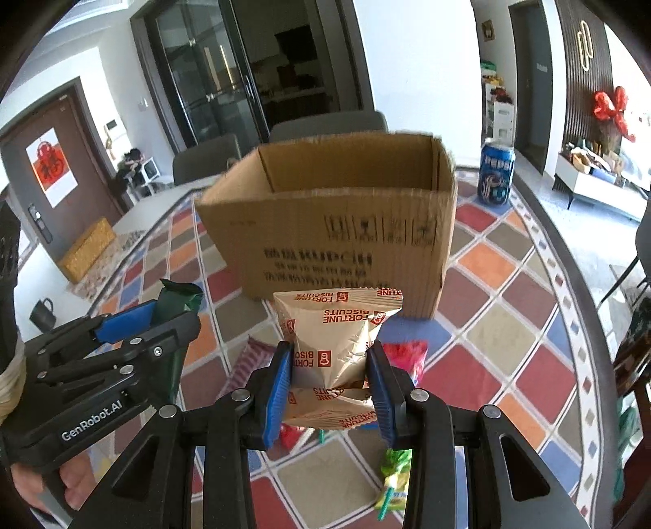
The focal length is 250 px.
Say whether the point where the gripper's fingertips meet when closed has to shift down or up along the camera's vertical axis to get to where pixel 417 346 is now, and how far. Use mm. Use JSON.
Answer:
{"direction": "down", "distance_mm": 21}

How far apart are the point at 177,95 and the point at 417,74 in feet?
5.467

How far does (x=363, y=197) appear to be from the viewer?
0.162m

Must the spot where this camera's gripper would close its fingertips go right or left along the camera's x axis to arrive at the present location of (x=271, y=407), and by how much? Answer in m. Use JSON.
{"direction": "left", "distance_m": 0.020}

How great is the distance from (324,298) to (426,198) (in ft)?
0.302

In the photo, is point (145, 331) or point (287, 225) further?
point (287, 225)

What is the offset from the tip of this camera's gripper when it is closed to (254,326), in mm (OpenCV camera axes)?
(-90, 20, 161)

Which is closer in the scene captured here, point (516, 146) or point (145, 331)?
point (145, 331)

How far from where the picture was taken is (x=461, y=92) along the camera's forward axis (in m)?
0.884

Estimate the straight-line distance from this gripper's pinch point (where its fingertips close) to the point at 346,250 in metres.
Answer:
0.097

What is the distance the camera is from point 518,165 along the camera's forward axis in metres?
1.936

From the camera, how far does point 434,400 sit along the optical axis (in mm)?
72

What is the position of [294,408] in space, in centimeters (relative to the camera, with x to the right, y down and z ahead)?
(-1.7, 6.3, 11.2)

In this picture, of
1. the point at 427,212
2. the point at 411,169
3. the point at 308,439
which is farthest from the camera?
the point at 411,169

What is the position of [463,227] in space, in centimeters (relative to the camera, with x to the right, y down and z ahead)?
(20.5, -8.0, 33.7)

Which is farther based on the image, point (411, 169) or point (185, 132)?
point (185, 132)

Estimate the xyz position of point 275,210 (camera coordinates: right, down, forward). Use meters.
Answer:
(-0.043, -0.056, 0.193)

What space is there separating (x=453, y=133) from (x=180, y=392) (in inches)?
60.03

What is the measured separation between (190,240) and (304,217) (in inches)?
15.87

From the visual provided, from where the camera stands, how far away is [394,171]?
10.86 inches

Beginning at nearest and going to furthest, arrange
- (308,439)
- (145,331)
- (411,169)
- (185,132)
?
(145,331), (308,439), (411,169), (185,132)

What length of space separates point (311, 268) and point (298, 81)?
3671 mm

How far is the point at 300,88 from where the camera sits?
269.7 cm

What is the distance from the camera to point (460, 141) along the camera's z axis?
1102 millimetres

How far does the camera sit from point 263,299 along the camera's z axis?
31.7 centimetres

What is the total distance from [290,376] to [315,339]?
0.020 m

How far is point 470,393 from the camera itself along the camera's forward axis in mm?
188
